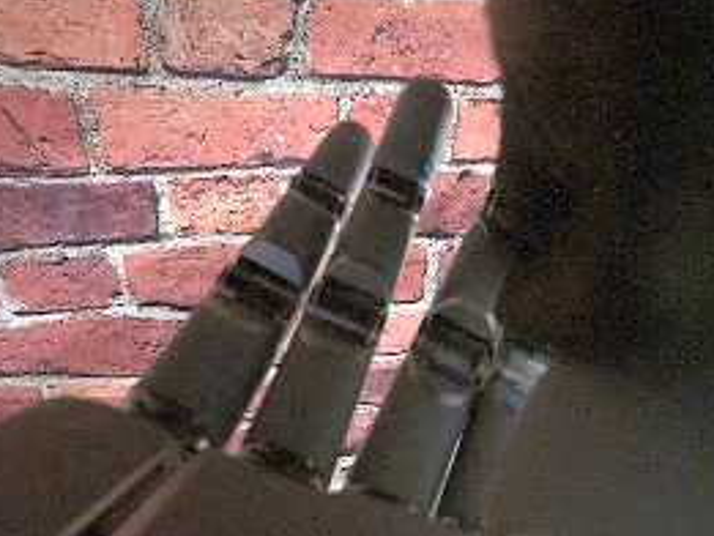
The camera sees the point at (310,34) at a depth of 18.7 inches.
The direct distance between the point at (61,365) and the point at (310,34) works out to 14.4 inches.
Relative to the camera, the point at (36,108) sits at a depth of 18.7 inches.
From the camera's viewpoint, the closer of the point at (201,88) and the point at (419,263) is the point at (201,88).
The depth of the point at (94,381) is 24.4 inches.
